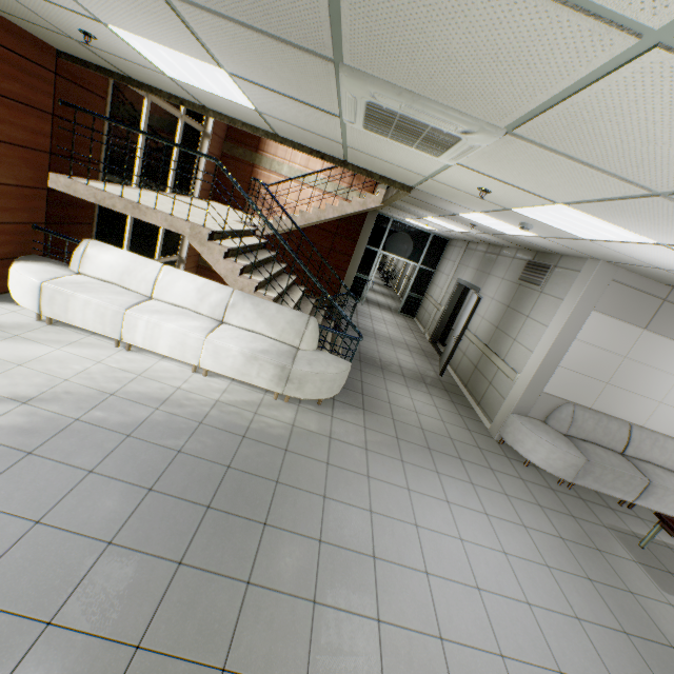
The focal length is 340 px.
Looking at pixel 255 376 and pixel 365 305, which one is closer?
pixel 255 376

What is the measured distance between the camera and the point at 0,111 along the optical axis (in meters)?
4.00

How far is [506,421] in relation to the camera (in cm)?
577

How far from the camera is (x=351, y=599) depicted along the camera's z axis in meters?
2.55

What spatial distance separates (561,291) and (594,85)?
5.14 m

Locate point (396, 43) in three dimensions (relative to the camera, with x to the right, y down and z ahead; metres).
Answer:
(0.26, -1.27, 1.46)

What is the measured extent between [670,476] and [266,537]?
6.50 m

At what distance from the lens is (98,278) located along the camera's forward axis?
4.83 meters

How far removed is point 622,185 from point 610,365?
4576 millimetres

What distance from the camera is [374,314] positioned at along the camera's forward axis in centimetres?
1188

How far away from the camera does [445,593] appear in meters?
2.87

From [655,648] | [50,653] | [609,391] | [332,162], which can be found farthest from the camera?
[609,391]

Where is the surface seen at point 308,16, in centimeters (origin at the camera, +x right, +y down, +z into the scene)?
(-13, -143, 150)

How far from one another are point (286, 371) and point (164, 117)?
6617mm

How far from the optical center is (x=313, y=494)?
3.38 m

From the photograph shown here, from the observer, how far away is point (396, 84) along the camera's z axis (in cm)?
183

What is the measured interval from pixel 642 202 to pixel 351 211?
6.37 metres

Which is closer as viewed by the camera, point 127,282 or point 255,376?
point 255,376

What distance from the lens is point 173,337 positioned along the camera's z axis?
4418mm

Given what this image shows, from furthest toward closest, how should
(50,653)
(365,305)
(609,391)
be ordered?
(365,305), (609,391), (50,653)

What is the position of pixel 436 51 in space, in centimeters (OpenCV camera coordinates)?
(41, -119, 140)

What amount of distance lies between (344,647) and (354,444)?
7.32 feet

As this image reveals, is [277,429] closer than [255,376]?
Yes
